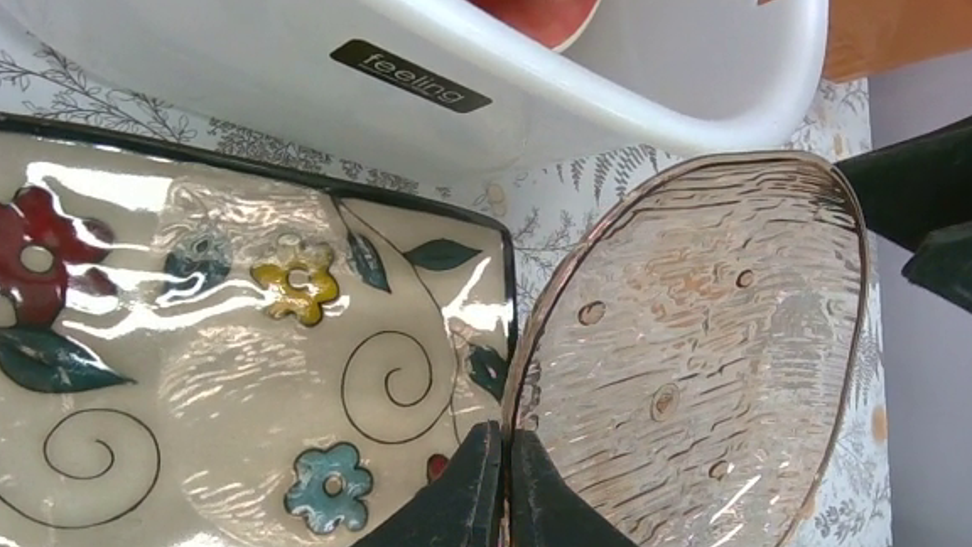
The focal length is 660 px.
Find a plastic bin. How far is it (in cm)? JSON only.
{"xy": [699, 54], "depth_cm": 26.0}
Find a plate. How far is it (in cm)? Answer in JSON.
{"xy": [680, 370], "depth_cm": 18.4}
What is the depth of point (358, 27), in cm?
15.5
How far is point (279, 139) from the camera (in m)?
0.24
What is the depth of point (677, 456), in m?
0.19
